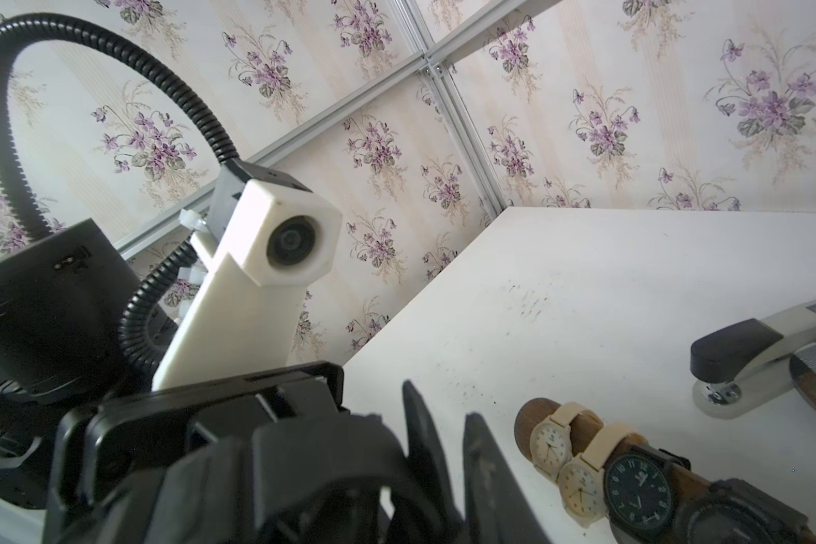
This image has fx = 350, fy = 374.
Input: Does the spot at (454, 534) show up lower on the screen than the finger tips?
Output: Yes.
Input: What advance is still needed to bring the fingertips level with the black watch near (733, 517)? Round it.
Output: 4 cm along the approach axis.
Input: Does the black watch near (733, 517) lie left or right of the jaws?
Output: Right, as far as I can tell.
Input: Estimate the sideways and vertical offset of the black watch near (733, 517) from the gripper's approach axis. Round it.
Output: Shift 16 cm to the right and 12 cm down.
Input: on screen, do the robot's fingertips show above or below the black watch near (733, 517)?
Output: The robot's fingertips appear above the black watch near (733, 517) in the photo.
